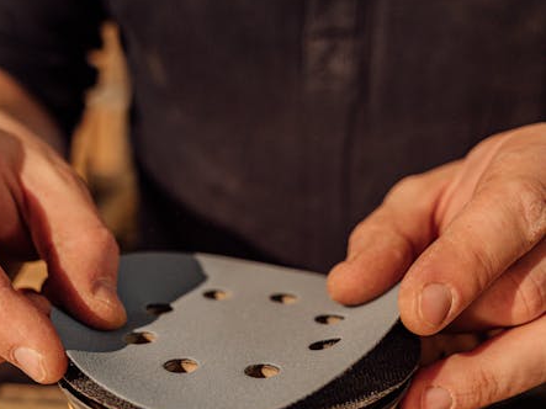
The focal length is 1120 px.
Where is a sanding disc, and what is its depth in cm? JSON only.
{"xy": [232, 341], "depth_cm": 40.8}
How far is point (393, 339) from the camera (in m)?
0.418
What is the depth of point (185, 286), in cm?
45.3
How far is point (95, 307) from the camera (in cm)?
41.7
